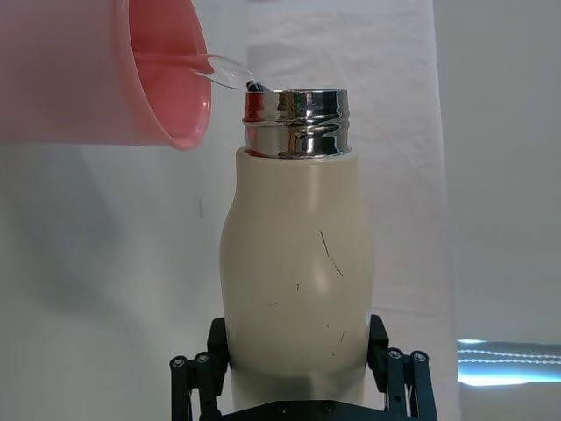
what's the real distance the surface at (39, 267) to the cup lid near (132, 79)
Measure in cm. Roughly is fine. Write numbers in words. Twelve centimetres
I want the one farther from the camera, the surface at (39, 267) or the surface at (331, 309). The surface at (39, 267)
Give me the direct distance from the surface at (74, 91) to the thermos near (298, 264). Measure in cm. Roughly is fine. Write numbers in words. Ten centimetres
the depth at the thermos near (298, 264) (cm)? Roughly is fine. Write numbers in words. Twelve centimetres
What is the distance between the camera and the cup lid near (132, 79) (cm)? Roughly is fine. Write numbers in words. Eleven centimetres
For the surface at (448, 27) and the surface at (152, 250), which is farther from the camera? The surface at (448, 27)
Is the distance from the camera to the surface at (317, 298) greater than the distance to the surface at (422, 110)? No
